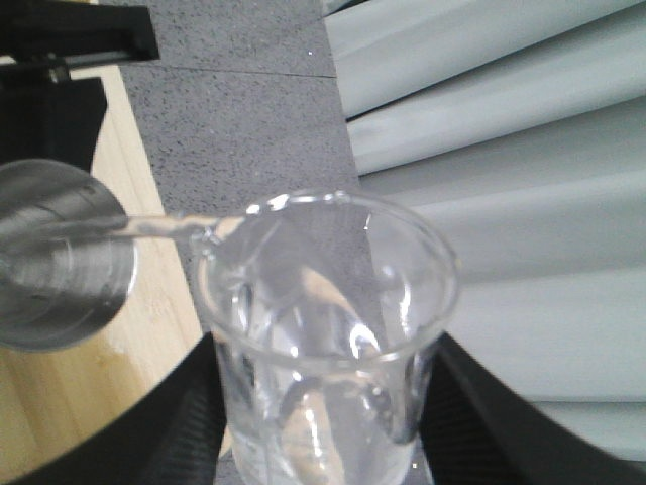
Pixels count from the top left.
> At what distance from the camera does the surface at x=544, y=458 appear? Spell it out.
Sixty-eight millimetres.
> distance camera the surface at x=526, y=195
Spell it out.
Five hundred fifteen millimetres.
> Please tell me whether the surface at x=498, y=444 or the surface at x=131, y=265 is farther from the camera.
The surface at x=131, y=265.
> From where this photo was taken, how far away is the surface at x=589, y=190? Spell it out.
Four hundred eighty-two millimetres.
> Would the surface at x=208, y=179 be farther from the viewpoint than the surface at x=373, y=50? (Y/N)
N.
